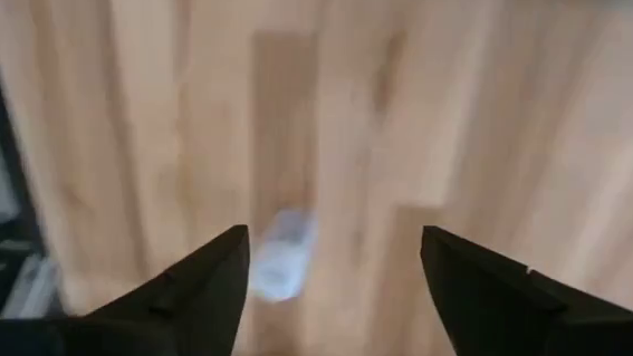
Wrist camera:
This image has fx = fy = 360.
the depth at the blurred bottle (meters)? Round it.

0.24

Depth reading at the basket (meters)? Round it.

not in this picture

